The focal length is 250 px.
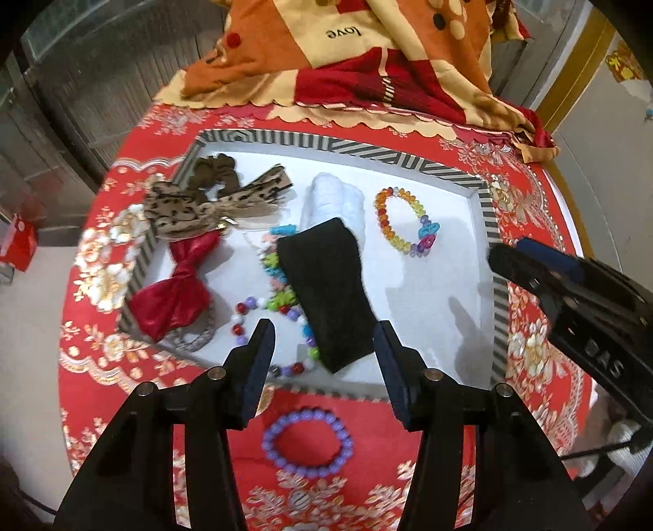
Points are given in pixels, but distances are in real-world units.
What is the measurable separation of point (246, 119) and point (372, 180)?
194mm

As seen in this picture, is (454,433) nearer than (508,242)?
Yes

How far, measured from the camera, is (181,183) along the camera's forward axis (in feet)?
0.712

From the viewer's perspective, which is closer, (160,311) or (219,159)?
(160,311)

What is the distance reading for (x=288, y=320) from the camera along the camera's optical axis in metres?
0.200

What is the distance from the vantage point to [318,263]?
0.162 metres

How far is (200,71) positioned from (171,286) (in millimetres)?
381

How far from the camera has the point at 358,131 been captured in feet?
0.955

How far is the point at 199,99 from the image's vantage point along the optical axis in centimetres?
30.0

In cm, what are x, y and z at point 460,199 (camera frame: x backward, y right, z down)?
(-26.2, 16.4, -8.1)

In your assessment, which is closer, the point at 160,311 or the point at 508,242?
the point at 160,311

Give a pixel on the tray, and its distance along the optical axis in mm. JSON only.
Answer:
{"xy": [493, 230], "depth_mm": 217}

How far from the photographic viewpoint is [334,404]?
0.592ft

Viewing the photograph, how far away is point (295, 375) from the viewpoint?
7.25 inches

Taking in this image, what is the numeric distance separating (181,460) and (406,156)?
368 mm

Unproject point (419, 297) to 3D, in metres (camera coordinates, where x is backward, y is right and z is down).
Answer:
(-0.216, 0.088, 0.027)

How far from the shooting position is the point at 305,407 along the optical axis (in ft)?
0.583

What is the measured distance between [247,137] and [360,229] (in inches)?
6.34
